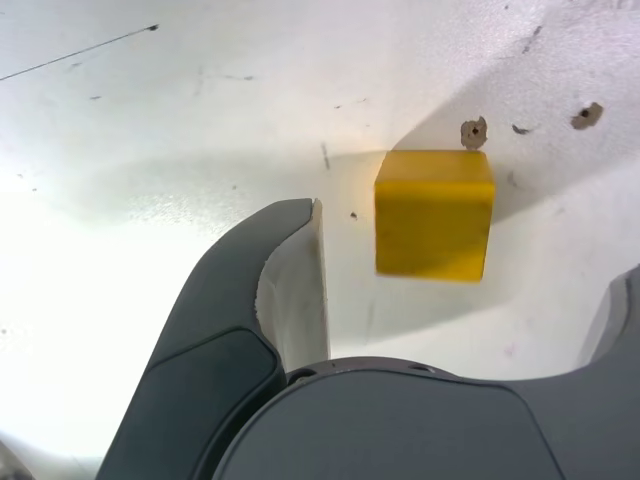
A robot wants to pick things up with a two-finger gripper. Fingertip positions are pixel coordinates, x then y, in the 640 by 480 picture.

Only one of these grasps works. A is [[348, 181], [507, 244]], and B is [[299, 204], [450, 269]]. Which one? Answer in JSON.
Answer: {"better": "A", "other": "slips"}

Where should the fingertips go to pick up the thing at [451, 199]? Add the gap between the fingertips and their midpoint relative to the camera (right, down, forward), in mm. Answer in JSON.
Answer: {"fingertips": [[357, 200], [510, 204]], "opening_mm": 63, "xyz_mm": [48, -16, 166]}

